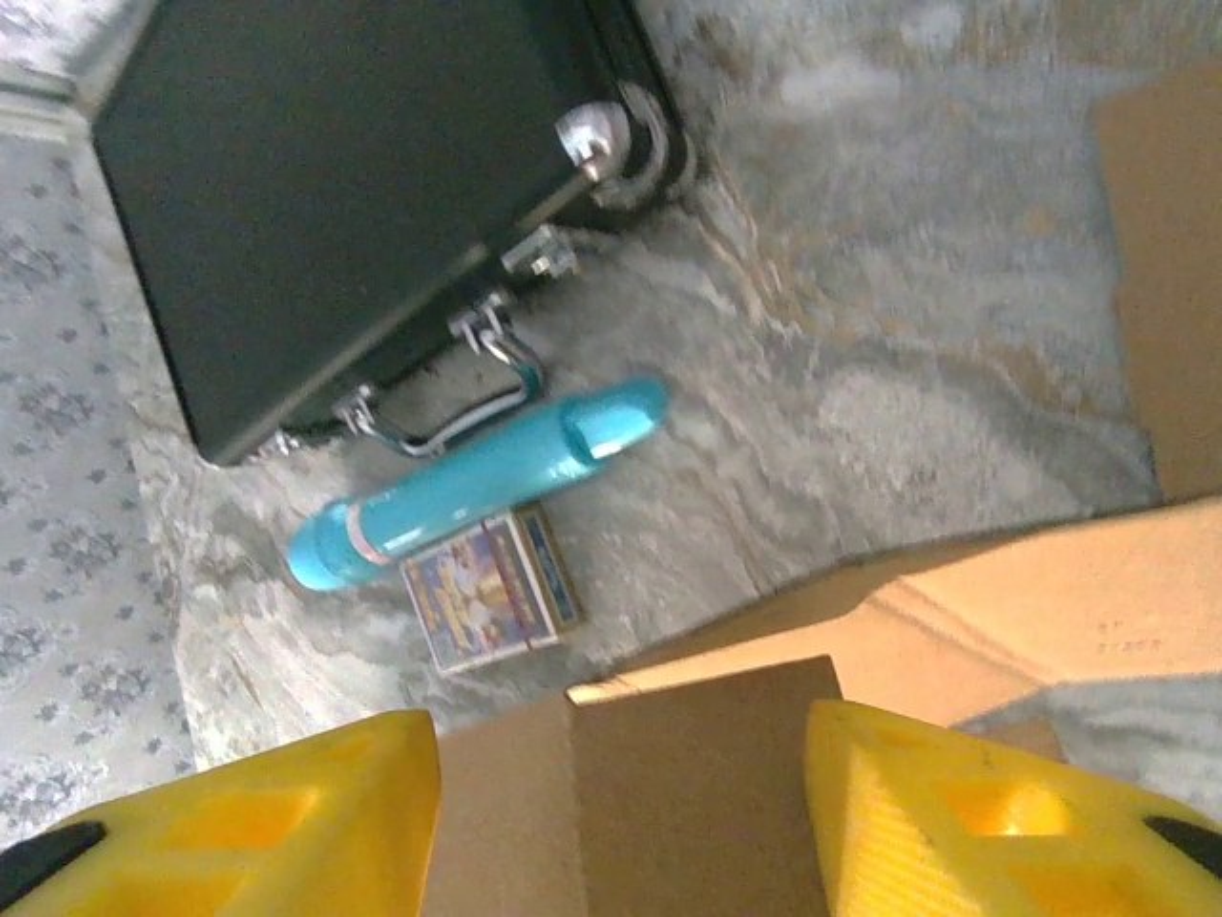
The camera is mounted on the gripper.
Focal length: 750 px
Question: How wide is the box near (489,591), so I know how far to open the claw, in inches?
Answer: 2.4 in.

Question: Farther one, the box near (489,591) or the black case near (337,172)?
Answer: The box.

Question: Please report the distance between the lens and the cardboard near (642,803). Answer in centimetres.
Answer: 9.0 cm.

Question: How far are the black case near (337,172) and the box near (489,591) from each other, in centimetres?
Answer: 18.4 cm.

